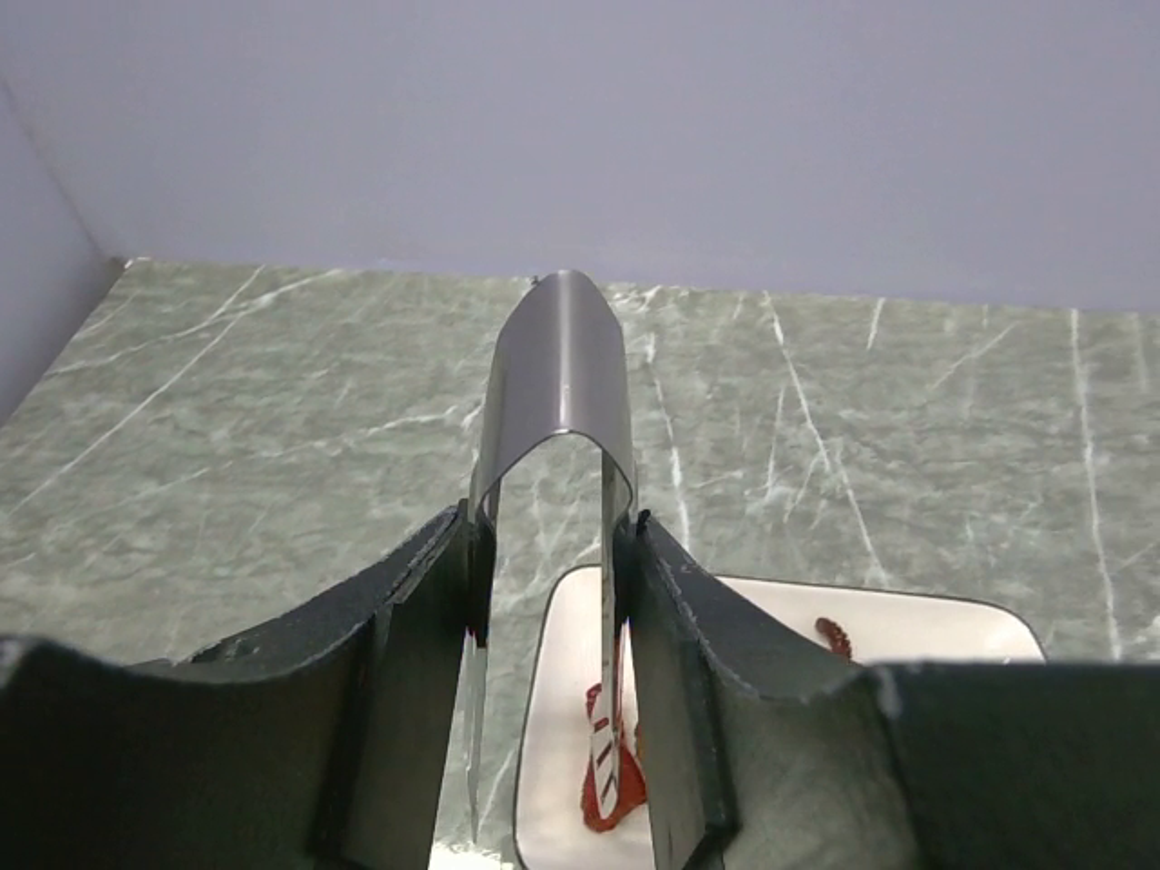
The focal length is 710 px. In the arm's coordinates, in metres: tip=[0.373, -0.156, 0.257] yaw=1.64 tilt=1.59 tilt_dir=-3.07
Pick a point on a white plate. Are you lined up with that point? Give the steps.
White plate: pixel (892, 626)
Going straight down, the gripper lands at: (552, 799)
Error right in the picture: about 0.175 m
Error up in the picture: about 0.085 m
Picture right, in the arm's axes = (cos(yaw), sin(yaw)) = (cos(1.64), sin(1.64)) = (-0.069, 0.998)
Picture up, in the arm's axes = (-sin(yaw), cos(yaw)) = (-0.998, -0.069)
Move = error right * picture right + error up * picture up = 0.175 * (-0.069, 0.998) + 0.085 * (-0.998, -0.069) = (-0.097, 0.169) m
New position = tip + move = (0.373, -0.156) + (-0.097, 0.169) = (0.276, 0.013) m
Distance to move = sqrt((-0.097)^2 + 0.169^2) = 0.195 m
Lined up (within 0.02 m)? 0.195 >= 0.02, so no
